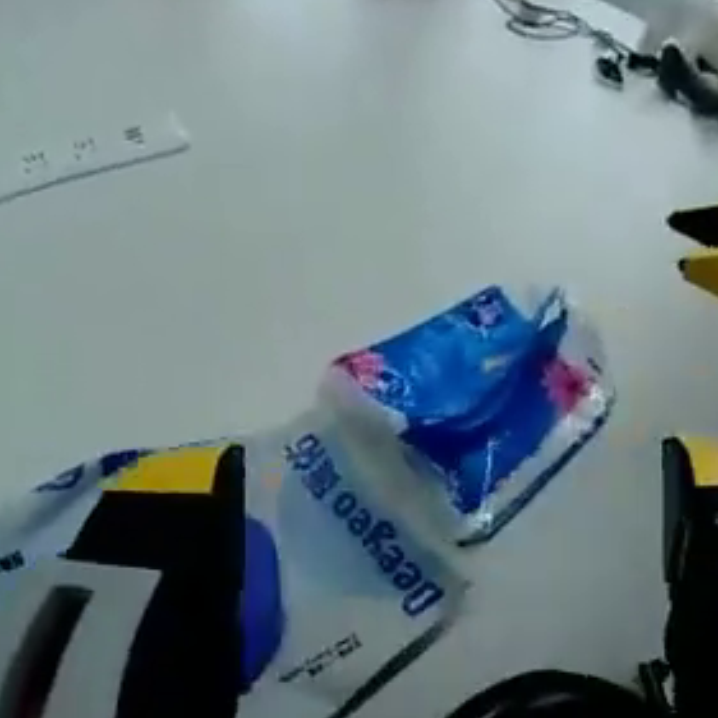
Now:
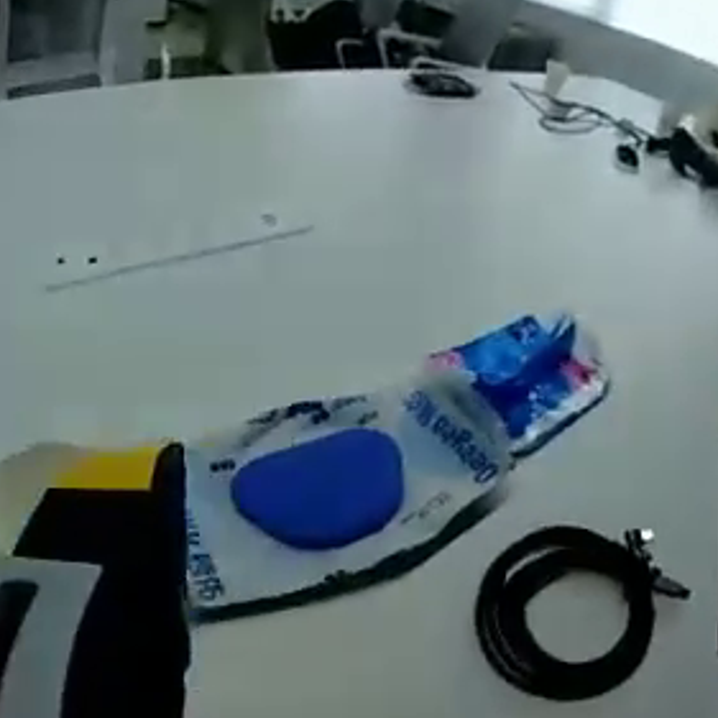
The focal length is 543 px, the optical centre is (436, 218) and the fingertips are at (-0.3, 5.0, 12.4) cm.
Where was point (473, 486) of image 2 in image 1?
[401, 621]
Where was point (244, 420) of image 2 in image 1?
[32, 487]
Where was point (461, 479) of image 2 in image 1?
[380, 604]
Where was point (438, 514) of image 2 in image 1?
[341, 673]
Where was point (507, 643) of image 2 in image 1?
out of view
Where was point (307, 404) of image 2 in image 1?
[132, 455]
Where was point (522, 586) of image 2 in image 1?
out of view
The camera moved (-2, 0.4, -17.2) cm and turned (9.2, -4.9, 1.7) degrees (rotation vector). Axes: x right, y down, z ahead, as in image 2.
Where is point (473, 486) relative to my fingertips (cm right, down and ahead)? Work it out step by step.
Same point in image 1: (401, 621)
Lens distortion: too large to triangulate
Depth by eye ≈ 30.2 cm
Right of the camera ≈ 2.3 cm
Down from the camera ≈ 16.4 cm
From the fingertips = (right, down, depth) - fingertips = (2.3, 16.4, 30.2) - (-0.3, 5.0, 12.4) = (2.6, 11.4, 17.8) cm
Would closing now pinch that exact spot? no
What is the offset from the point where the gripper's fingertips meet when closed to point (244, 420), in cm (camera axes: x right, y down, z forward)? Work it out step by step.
Same point in image 1: (32, 487)
Lens distortion: too large to triangulate
Depth by eye ≈ 31.8 cm
Right of the camera ≈ -12.5 cm
Down from the camera ≈ 13.1 cm
From the fingertips = (right, down, depth) - fingertips = (-12.5, 13.1, 31.8) - (-0.3, 5.0, 12.4) = (-12.2, 8.1, 19.4) cm
Would closing now pinch that exact spot? no
